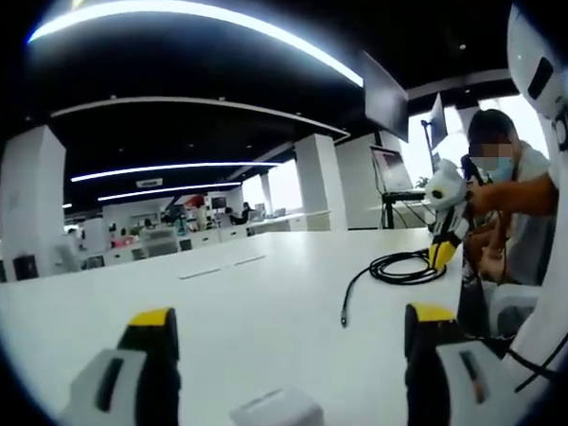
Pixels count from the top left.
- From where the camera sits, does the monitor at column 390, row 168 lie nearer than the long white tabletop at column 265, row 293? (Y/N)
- N.
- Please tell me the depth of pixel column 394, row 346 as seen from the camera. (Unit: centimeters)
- The camera is 14 centimeters from pixel column 394, row 346.
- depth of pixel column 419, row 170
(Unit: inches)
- Pixel column 419, row 170 sits about 145 inches away.
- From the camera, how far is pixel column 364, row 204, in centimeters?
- Pixel column 364, row 204 sits about 501 centimeters away.
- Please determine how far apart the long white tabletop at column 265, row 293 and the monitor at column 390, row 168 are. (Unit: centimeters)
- That's roughly 87 centimeters.
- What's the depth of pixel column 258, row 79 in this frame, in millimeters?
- 2440 millimeters or so.
